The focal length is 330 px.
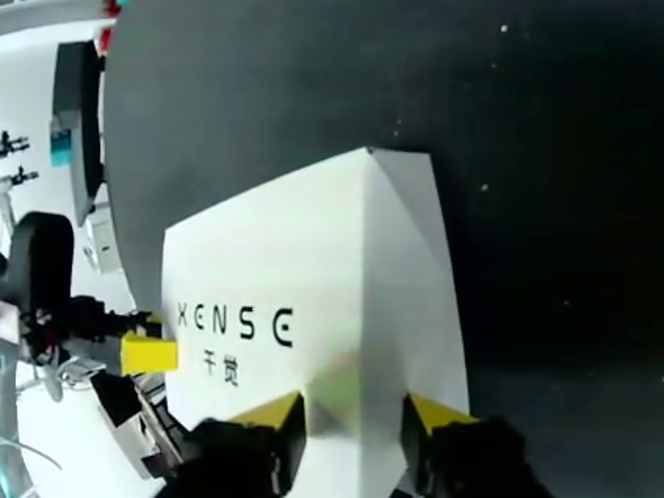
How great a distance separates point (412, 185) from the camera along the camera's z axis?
114 millimetres

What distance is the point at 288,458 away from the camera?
7.8cm

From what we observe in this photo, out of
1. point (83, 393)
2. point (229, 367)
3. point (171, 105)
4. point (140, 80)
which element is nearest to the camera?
point (229, 367)

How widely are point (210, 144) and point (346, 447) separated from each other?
24.0 centimetres

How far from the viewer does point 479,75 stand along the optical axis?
0.352ft

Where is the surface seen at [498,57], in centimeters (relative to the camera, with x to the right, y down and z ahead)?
(6.3, -7.6, 10.0)

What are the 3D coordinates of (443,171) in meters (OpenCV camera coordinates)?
(0.047, -0.033, 0.130)

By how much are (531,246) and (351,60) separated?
120mm

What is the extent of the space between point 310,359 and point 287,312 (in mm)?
20

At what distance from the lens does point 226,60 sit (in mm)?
213

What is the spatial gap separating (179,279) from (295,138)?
4.72 inches

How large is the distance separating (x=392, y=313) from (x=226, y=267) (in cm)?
8.7

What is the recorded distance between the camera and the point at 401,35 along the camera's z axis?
124 mm

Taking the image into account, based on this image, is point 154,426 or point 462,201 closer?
point 462,201

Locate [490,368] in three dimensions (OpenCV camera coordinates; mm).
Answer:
(74, 55, 133)

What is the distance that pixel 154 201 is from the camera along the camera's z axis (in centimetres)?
37.9

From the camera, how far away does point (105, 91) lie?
0.543 meters

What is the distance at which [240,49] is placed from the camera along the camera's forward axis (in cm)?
19.9

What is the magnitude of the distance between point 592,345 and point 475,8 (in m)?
0.146

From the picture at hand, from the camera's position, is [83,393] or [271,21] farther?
[83,393]

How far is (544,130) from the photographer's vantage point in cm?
9.7

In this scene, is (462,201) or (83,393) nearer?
(462,201)

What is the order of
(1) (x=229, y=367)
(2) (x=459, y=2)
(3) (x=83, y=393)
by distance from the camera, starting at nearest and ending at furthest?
(2) (x=459, y=2)
(1) (x=229, y=367)
(3) (x=83, y=393)
